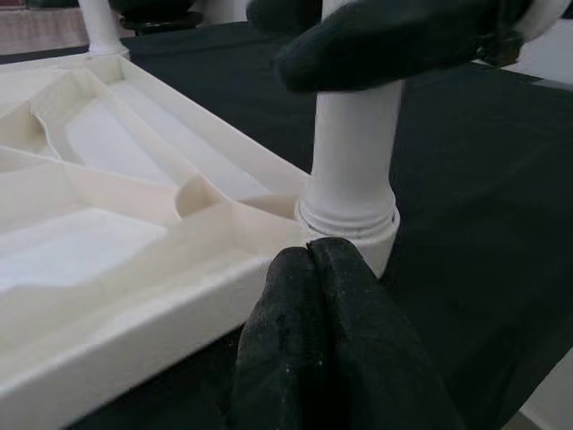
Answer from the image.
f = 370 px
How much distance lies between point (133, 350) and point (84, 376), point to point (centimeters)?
approximately 1.5 cm

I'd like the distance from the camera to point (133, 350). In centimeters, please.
approximately 11.8 cm

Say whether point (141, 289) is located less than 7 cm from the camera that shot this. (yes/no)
no

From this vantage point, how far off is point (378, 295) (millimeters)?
approximately 70 mm

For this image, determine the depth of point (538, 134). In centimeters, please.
approximately 33.3 cm

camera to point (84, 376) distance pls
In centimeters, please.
approximately 11.0 cm

